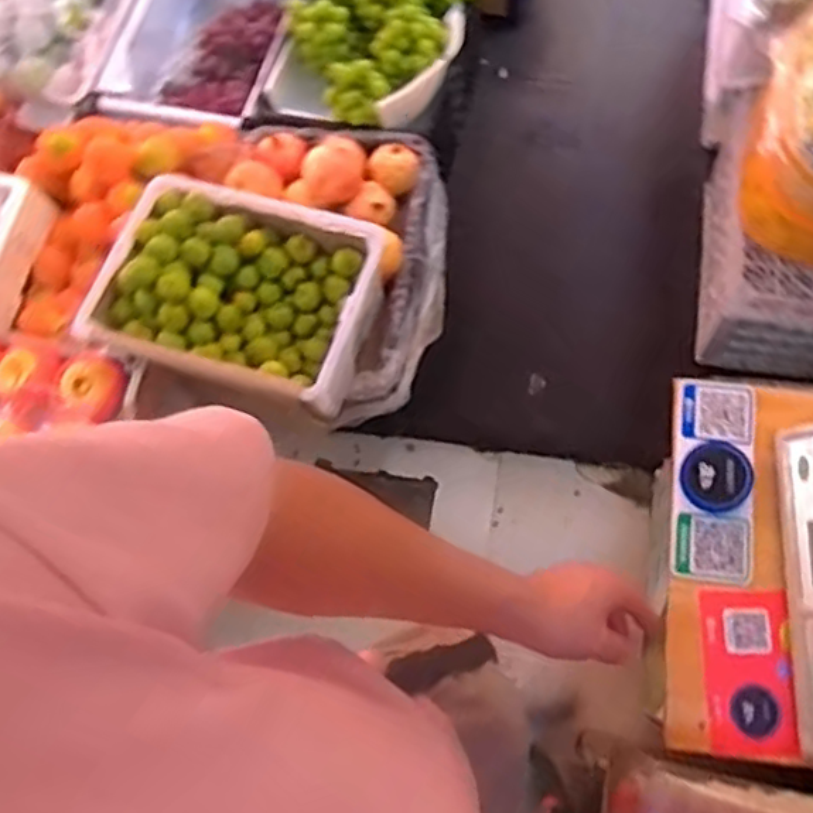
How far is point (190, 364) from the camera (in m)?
1.165
